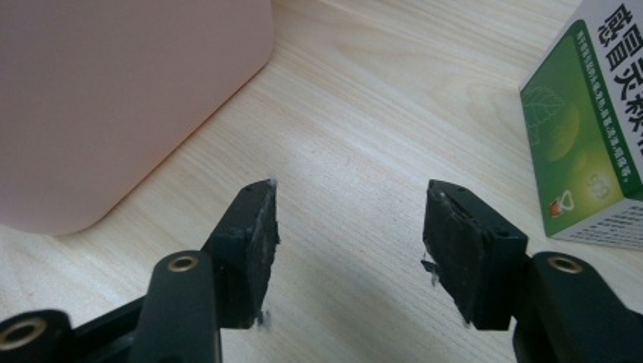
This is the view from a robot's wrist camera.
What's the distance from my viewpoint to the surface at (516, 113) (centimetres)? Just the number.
16.8
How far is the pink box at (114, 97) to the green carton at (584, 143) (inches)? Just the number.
6.7
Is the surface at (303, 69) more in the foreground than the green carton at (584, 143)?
no
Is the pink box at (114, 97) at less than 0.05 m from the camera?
no
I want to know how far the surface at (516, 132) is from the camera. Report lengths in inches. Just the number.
6.4
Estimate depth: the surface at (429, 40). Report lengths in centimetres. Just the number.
19.2
